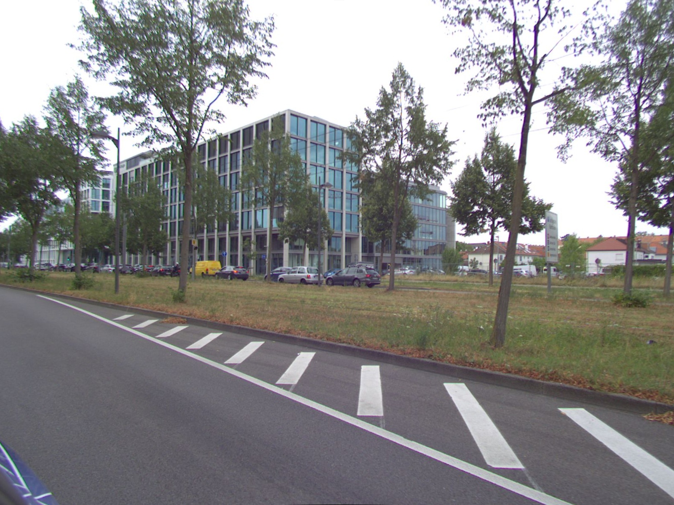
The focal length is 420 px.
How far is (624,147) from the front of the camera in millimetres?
14563

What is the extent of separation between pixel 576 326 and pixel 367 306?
592 cm

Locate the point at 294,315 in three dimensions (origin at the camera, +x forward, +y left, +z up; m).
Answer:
(10.36, 1.05, -1.50)

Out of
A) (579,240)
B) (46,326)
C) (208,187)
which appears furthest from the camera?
(579,240)

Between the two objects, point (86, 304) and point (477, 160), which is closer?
point (86, 304)

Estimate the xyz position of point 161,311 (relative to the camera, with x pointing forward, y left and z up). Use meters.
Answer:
(11.06, 4.60, -1.50)

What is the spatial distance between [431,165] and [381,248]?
14.7m

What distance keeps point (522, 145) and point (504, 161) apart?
24.6 metres

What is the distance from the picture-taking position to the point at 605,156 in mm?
14788

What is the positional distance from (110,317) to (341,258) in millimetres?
59959

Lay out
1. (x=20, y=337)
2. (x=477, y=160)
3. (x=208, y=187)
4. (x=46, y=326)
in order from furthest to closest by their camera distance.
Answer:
(x=208, y=187) > (x=477, y=160) > (x=46, y=326) > (x=20, y=337)

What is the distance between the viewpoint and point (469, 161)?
1136 inches

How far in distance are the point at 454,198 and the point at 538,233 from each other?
238 inches

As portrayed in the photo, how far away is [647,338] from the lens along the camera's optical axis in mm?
7101

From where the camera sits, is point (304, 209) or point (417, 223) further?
point (417, 223)

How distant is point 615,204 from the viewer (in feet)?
81.2

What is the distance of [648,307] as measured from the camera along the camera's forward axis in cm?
1388

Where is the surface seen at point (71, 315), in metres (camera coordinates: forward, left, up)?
(11.72, 7.35, -1.69)

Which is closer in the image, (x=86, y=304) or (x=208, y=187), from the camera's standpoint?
(x=86, y=304)

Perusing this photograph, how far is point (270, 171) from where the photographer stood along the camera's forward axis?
29.1m

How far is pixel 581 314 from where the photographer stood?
11.5 metres

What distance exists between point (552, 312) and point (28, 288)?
2343cm

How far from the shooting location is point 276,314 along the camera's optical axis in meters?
10.6
